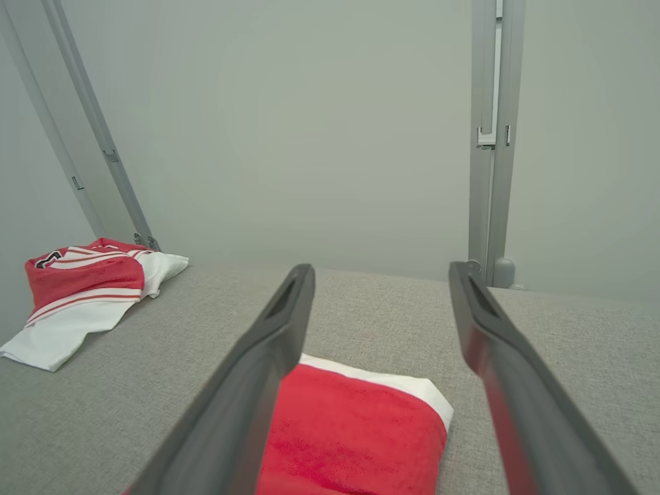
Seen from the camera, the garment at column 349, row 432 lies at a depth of 189mm.
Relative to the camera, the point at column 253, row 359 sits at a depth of 76mm.
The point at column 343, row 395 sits 208mm from the camera.
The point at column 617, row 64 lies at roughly 405mm from the camera.
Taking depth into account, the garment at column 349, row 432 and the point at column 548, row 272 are 504mm apart.
